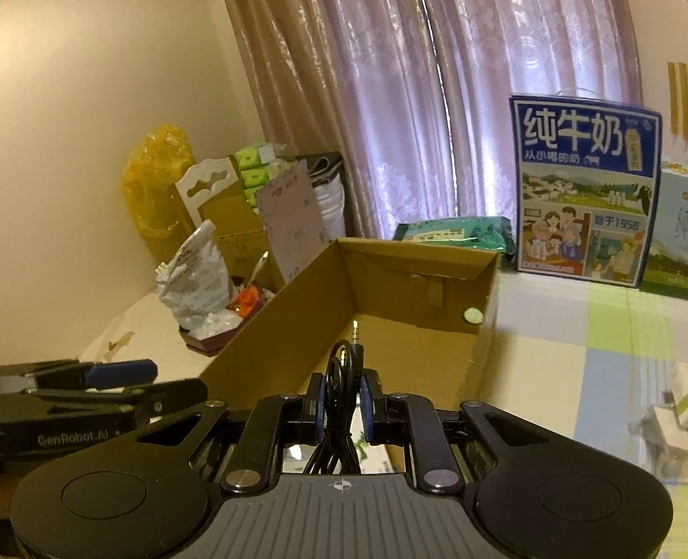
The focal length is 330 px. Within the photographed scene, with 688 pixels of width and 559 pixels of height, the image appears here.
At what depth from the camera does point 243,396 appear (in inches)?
12.69

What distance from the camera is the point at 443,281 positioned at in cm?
38.9

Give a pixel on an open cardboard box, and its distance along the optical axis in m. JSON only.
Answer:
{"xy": [325, 304], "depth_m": 0.433}

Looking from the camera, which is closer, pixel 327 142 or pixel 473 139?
pixel 473 139

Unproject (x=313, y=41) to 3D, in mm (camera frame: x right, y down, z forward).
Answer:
(-136, -1104, 1274)

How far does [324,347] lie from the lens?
17.53 inches

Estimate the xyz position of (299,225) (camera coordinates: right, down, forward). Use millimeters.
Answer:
(-167, -208, 1269)

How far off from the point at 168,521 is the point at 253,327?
0.298 m

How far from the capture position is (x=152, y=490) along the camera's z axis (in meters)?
0.045

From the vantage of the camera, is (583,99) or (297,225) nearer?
(583,99)

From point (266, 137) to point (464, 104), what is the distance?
1.062 metres

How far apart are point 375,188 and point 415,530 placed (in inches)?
63.94

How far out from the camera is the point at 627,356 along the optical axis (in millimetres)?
310

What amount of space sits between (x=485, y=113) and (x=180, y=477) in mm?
1463

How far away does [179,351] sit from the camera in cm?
99.4

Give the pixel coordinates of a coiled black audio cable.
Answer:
[343,380]

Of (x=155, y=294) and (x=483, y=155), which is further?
(x=155, y=294)

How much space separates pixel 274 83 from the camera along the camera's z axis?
1.564 m

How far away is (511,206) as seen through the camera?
132.8cm
